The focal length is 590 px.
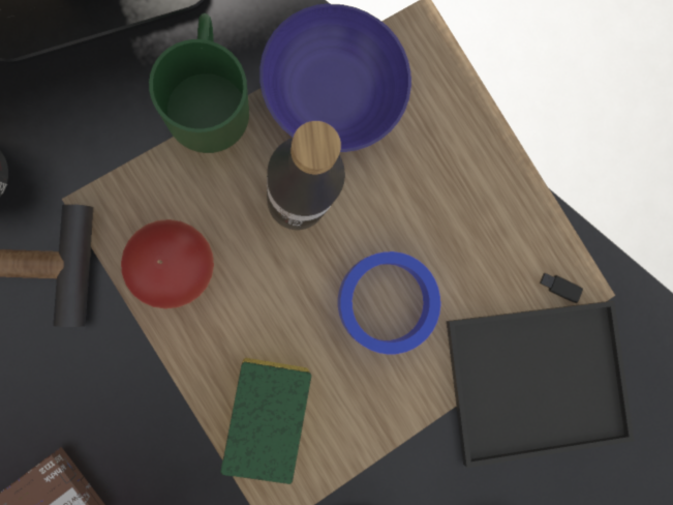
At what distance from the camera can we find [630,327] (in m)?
0.626

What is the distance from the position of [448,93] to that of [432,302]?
22.0 cm

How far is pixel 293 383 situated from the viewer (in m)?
0.543

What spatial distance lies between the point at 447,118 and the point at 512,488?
0.382 metres

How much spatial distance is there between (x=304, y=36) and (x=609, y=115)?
122.3 cm

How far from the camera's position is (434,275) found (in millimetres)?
604

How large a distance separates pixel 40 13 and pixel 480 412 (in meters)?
0.576

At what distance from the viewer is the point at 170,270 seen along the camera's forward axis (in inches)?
19.80

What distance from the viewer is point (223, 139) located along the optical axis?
54.8 cm

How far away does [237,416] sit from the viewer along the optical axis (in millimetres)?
536

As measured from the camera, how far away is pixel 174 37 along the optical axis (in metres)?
0.588

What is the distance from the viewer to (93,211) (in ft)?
1.866

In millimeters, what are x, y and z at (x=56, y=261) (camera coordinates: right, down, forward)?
(-251, 8, 538)

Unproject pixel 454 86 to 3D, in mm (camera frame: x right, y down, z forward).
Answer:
(124, -174, 619)

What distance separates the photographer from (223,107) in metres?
0.585

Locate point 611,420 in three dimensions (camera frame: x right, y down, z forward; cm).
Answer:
(28.3, 17.3, 61.4)
